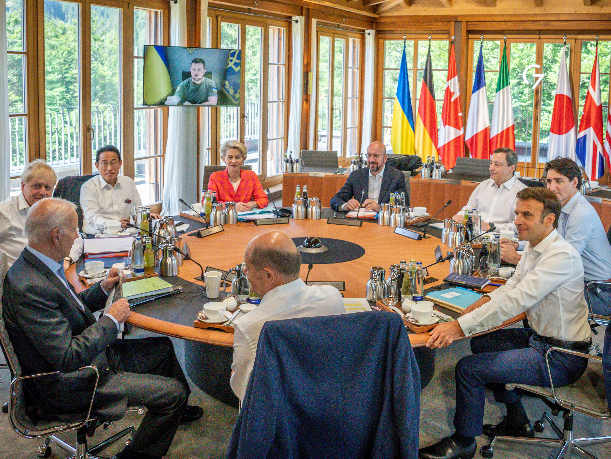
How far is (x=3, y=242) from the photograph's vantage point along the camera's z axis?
360 centimetres

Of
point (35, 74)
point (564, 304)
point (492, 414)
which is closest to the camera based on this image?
point (564, 304)

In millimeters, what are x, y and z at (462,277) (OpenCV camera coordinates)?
(814, 250, 3145)

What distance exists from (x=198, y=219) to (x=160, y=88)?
2566 millimetres

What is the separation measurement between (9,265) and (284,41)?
19.8 feet

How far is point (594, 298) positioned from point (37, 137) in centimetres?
497

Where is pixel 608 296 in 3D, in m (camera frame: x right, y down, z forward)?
(1.71, 0.38, 3.43)

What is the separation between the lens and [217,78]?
22.7ft

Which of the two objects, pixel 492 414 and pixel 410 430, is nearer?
pixel 410 430

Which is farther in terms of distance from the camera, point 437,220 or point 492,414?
point 437,220

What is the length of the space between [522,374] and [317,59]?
7.14 m

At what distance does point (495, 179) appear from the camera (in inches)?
195

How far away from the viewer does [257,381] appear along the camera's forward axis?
176 centimetres

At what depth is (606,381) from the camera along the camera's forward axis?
2.35 metres

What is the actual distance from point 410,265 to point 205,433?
130 cm

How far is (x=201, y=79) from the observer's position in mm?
6778

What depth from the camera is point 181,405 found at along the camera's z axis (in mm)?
2528

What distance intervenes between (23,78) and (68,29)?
70 centimetres

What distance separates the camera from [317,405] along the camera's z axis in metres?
1.87

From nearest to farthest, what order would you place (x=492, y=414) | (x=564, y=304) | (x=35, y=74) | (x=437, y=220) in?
(x=564, y=304)
(x=492, y=414)
(x=437, y=220)
(x=35, y=74)

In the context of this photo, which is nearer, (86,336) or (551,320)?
(86,336)

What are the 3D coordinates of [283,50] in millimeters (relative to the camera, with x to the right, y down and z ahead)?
(-319, -2576, 8708)

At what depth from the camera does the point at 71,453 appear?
2757mm
